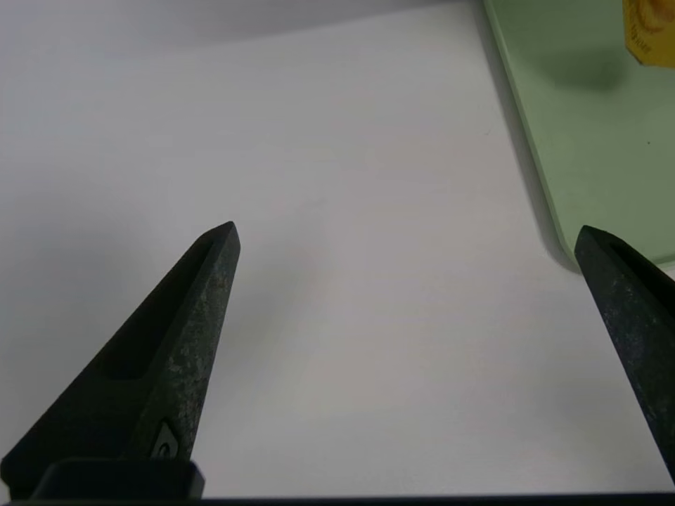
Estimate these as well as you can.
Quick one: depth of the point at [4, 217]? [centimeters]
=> 31.3 centimeters
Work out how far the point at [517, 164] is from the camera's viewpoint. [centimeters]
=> 30.1 centimeters
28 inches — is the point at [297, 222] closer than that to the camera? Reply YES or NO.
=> YES
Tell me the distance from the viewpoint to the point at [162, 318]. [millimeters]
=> 88 millimeters
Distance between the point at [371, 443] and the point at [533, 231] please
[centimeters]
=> 17.0 centimeters
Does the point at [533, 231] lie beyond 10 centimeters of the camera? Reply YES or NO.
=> YES
